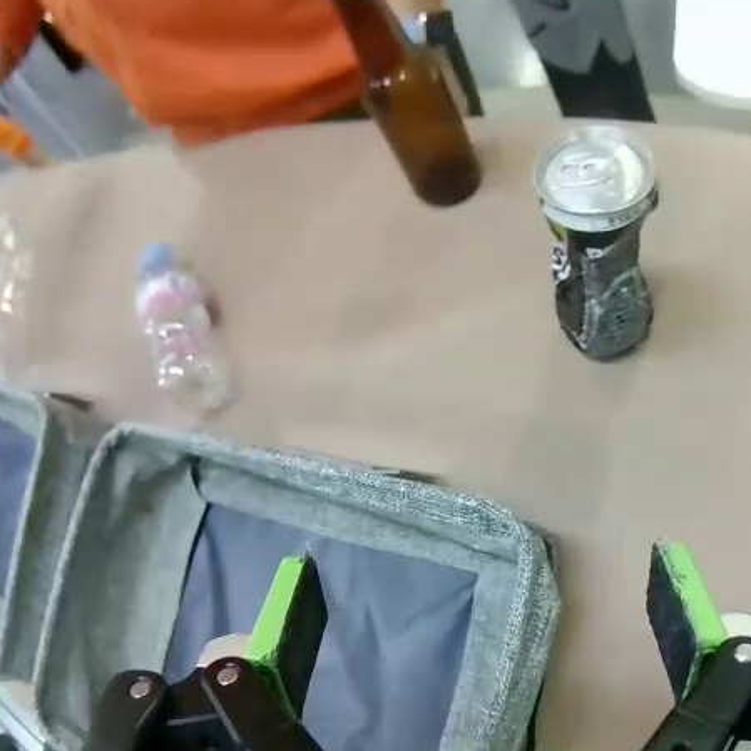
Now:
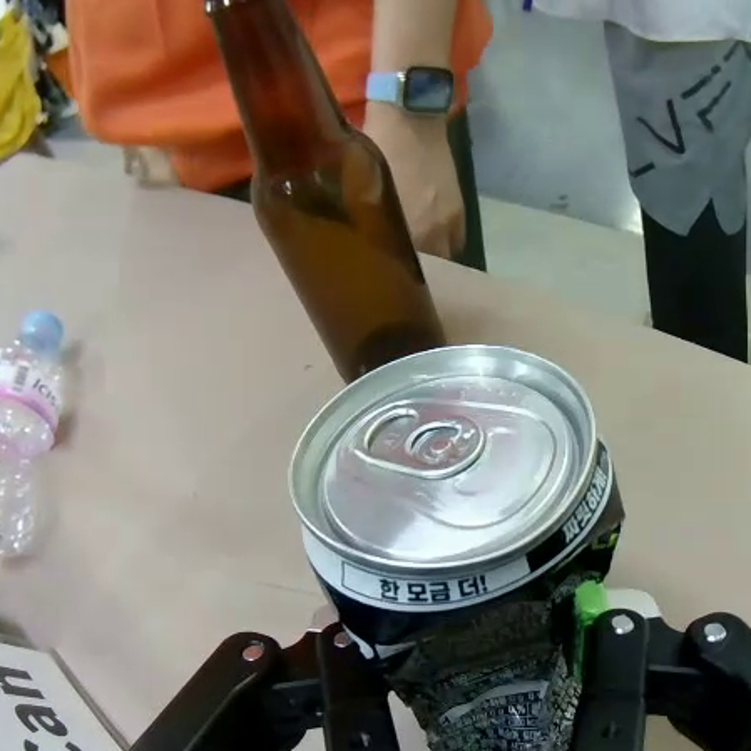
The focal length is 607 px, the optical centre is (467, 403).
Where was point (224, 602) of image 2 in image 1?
[401, 346]
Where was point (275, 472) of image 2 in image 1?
[399, 266]
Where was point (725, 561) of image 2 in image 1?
[680, 221]
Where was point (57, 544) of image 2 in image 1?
[249, 382]
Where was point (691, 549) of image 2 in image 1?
[660, 220]
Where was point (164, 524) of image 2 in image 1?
[334, 327]
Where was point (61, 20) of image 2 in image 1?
out of view
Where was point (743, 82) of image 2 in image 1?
out of view
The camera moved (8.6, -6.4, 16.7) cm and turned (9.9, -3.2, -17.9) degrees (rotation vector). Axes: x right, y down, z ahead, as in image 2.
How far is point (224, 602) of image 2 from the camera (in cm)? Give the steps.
In image 1: (401, 346)
Lens distortion: too large to triangulate
Estimated depth ≈ 23.8 cm
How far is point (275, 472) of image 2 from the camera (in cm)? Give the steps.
In image 1: (399, 266)
Lens distortion: too large to triangulate
Estimated depth ≈ 27.3 cm
